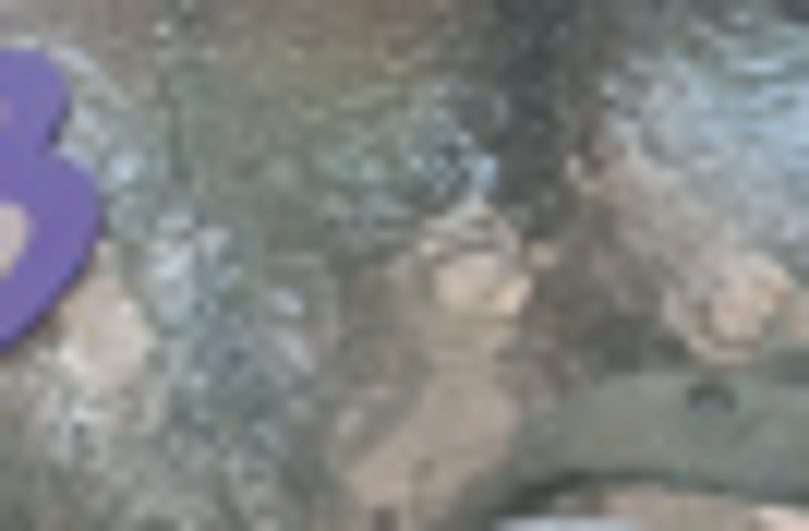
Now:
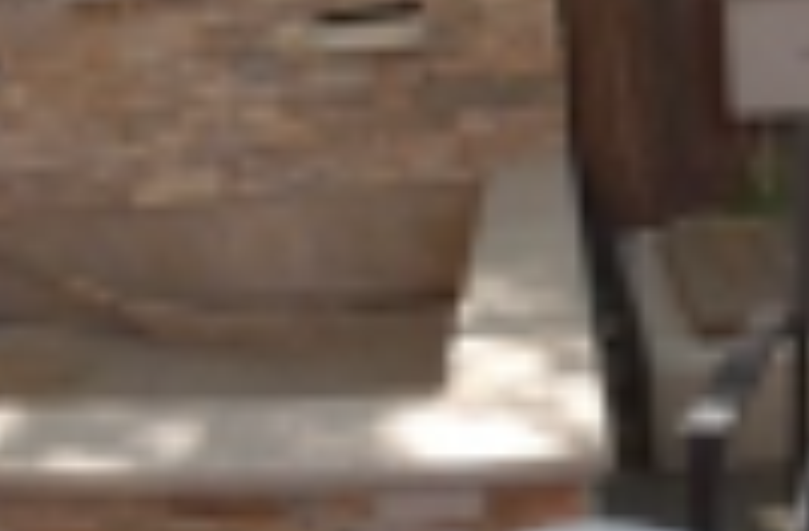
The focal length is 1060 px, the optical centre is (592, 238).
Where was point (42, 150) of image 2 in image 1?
out of view
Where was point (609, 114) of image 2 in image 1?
out of view
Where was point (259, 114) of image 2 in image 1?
out of view
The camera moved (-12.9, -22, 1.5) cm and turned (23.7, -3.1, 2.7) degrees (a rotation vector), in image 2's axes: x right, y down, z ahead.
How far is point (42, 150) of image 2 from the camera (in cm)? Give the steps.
Match in image 1: out of view, so can't triangulate
Depth by eye ≈ 318.8 cm
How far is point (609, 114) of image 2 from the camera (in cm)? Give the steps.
Match in image 1: out of view, so can't triangulate
Depth by eye ≈ 313.6 cm
